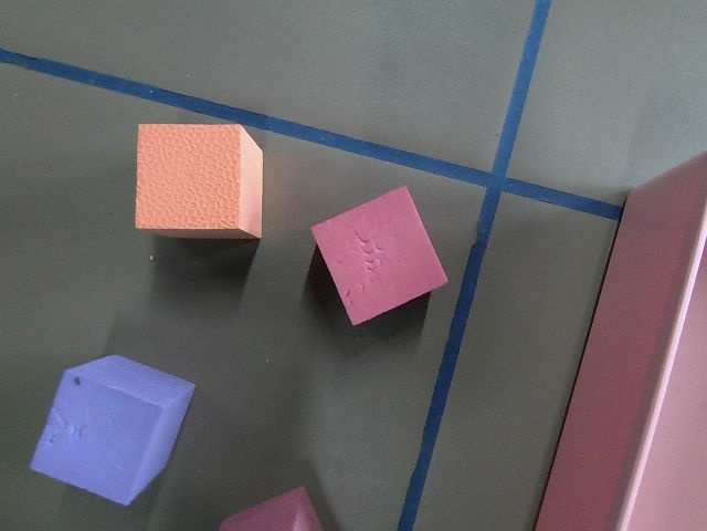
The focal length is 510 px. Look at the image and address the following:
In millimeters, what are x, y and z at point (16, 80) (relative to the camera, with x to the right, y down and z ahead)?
(-235, -127, 353)

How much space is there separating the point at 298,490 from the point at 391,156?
23.2 centimetres

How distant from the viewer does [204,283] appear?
34.8 centimetres

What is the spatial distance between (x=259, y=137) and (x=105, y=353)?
0.591 feet

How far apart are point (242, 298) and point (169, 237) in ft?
0.21

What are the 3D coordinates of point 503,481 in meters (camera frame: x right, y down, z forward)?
(0.099, 0.146, 0.342)

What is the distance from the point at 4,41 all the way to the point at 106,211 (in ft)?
0.46

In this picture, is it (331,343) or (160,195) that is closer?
(160,195)

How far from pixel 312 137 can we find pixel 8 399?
0.898ft

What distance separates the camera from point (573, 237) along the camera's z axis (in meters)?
0.35

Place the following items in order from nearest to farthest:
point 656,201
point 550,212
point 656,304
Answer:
1. point 656,304
2. point 656,201
3. point 550,212

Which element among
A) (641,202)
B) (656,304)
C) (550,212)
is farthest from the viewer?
(550,212)

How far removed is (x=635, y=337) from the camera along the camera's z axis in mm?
281

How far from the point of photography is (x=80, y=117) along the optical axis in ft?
1.15

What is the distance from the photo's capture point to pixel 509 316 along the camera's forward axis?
34.5 centimetres

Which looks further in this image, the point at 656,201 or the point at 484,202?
the point at 484,202

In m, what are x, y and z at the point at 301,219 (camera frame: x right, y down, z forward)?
(-0.037, -0.030, 0.348)

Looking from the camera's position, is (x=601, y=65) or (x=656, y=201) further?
(x=601, y=65)

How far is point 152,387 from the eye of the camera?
12.30 inches

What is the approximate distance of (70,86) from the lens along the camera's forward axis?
0.35 meters

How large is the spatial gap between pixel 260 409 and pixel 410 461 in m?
0.11

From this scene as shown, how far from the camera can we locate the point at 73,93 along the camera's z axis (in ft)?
1.16

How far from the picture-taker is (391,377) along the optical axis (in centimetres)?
34.5
